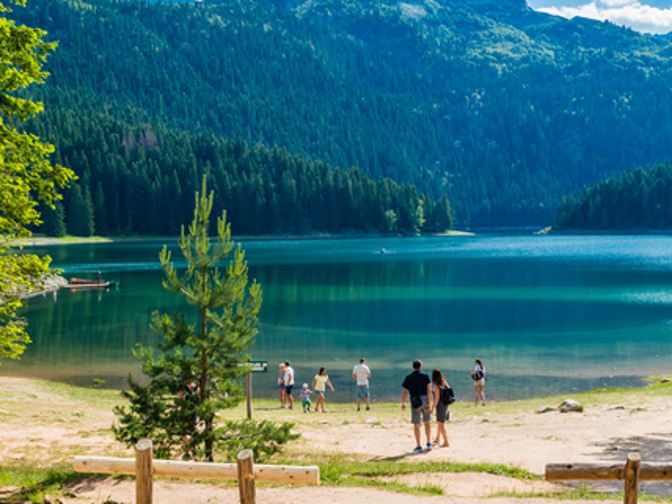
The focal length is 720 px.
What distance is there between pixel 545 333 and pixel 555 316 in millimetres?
6496

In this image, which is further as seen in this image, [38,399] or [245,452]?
[38,399]

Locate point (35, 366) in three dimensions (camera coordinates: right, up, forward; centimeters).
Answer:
(-1398, -530, 3667)

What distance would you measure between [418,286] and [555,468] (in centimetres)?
5948

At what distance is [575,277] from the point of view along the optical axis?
237ft

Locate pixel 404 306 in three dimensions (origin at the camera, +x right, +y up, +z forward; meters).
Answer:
(5.27, -4.07, 54.07)

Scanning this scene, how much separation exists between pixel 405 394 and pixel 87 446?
12.8 meters

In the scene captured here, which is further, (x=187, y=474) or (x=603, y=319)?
(x=603, y=319)

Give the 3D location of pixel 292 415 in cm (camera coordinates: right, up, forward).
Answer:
(-135, -549, 2522)

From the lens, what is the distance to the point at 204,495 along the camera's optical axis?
11.2m

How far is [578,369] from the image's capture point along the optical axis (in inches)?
1293

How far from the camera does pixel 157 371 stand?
45.5 feet

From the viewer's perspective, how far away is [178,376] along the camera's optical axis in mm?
14317

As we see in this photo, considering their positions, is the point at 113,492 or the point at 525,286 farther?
the point at 525,286

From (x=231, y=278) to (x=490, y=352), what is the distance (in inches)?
1005

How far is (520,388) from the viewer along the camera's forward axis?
98.3ft

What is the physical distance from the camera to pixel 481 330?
43.6 m

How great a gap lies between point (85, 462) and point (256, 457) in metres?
5.82

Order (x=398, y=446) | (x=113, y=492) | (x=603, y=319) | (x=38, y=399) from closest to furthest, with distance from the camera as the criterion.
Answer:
1. (x=113, y=492)
2. (x=398, y=446)
3. (x=38, y=399)
4. (x=603, y=319)

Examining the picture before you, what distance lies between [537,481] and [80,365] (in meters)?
28.1

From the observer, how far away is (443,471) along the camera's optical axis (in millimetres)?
14043

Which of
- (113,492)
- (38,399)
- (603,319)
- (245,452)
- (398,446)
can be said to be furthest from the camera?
(603,319)

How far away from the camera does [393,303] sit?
5583 cm
